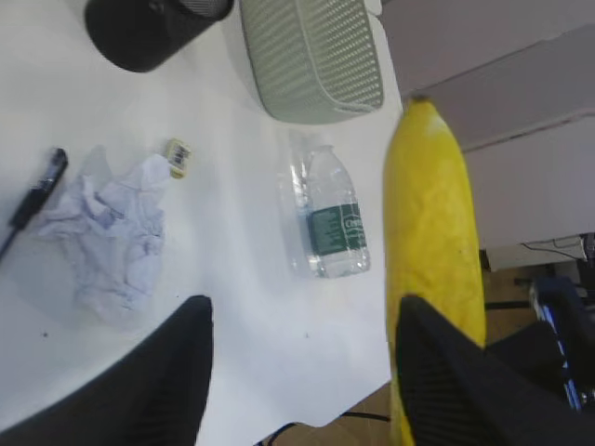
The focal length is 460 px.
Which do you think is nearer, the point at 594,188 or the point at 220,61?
the point at 220,61

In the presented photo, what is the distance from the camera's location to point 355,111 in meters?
0.540

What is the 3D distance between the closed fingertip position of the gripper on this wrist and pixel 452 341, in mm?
40

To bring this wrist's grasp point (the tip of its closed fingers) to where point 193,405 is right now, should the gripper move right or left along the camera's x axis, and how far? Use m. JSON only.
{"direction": "left", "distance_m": 0.025}

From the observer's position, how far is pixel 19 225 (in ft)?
1.025

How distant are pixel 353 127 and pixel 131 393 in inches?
25.02

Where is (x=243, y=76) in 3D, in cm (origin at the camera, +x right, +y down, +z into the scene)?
(-6.3, -15.0, 52.5)

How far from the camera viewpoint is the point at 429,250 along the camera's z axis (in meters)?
0.172

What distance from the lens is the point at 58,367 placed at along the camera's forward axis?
1.032 ft

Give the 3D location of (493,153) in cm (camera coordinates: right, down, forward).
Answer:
(73.4, -20.2, 173.0)

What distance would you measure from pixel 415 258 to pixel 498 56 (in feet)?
6.225

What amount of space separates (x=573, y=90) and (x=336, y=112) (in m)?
1.429

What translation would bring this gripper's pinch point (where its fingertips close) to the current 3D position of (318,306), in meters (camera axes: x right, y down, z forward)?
(0.021, 0.083, 0.408)

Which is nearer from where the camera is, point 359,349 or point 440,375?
point 440,375

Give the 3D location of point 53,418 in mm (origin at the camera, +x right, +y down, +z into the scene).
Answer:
(-36, 31, 68)

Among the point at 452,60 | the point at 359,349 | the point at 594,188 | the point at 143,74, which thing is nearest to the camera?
the point at 143,74

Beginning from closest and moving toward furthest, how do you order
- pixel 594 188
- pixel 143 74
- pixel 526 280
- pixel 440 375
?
pixel 440 375 → pixel 143 74 → pixel 594 188 → pixel 526 280

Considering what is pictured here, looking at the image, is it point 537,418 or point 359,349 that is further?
point 359,349

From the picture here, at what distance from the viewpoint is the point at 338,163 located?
1.799 ft

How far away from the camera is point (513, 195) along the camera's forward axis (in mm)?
1696

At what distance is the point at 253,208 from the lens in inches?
19.17

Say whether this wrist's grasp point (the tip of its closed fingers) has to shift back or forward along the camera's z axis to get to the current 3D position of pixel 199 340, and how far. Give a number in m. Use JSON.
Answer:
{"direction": "back", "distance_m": 0.018}

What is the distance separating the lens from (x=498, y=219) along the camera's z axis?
1.743 meters

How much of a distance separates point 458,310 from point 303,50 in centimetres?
36.7

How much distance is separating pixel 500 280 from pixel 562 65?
5.619 feet

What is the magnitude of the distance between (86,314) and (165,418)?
0.289 meters

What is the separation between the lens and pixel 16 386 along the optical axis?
0.294 meters
